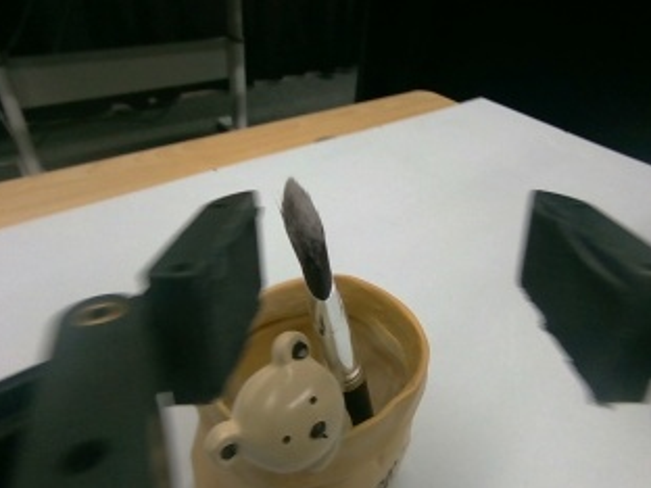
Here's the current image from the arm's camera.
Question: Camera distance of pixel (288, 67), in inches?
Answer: It's 95.6 in away.

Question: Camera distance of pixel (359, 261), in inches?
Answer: It's 12.3 in away.

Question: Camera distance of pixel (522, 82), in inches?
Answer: It's 41.6 in away.

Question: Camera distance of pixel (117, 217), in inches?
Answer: It's 13.1 in away.

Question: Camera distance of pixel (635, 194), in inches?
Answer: It's 16.5 in away.

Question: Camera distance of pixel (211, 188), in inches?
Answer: It's 14.6 in away.

